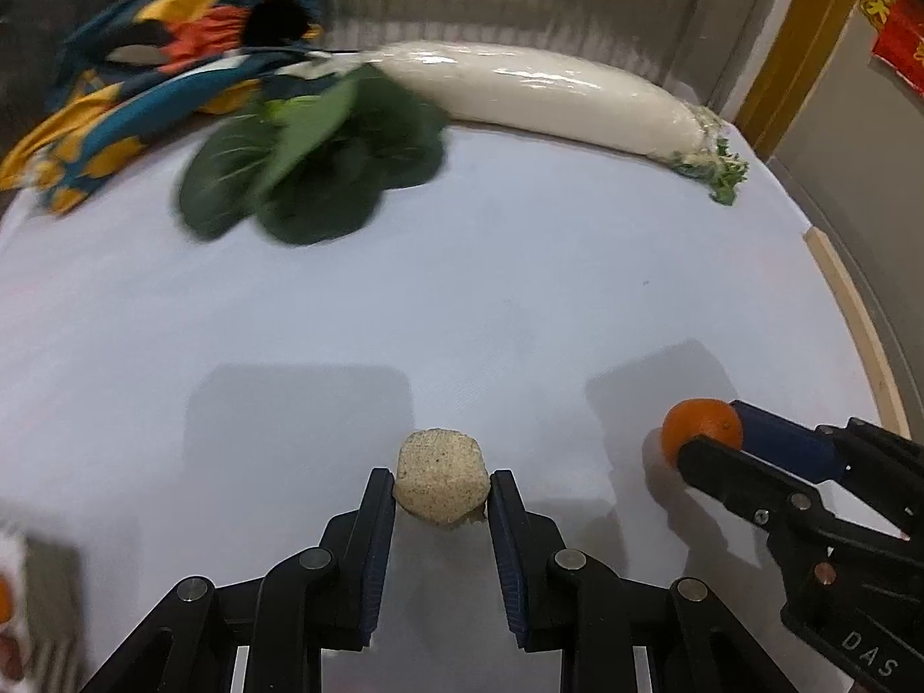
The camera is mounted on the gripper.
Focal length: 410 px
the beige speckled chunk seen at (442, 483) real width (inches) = 1
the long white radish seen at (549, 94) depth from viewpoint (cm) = 23
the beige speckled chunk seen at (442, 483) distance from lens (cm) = 11
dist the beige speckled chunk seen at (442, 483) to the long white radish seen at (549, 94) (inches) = 11
